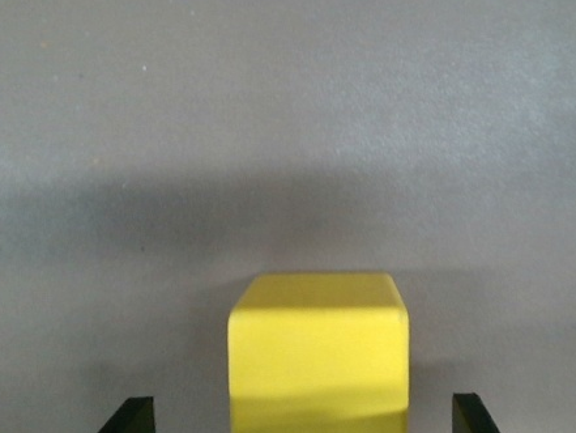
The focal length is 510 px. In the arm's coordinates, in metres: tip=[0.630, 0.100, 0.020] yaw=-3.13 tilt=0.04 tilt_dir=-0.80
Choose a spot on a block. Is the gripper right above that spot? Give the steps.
Block: at (319, 372)
Where the gripper would land: (304, 404)
Gap right in the picture ≈ 0.006 m
Gap up in the picture ≈ 0.021 m
Picture right, in the arm's axes = (cos(yaw), sin(yaw)) = (cos(-3.13), sin(-3.13)) = (-1.000, -0.012)
Picture up, in the arm's axes = (-sin(yaw), cos(yaw)) = (0.012, -1.000)
Move = gap right · picture right + gap up · picture up = 0.006 · (-1.000, -0.012) + 0.021 · (0.012, -1.000) = (-0.006, -0.021) m
Target = tip + move = (0.630, 0.100) + (-0.006, -0.021) = (0.624, 0.079) m
Distance to move = √((-0.006)² + (-0.021)²) = 0.022 m
Lined up (within 0.02 m)? 0.022 ≥ 0.02, so no
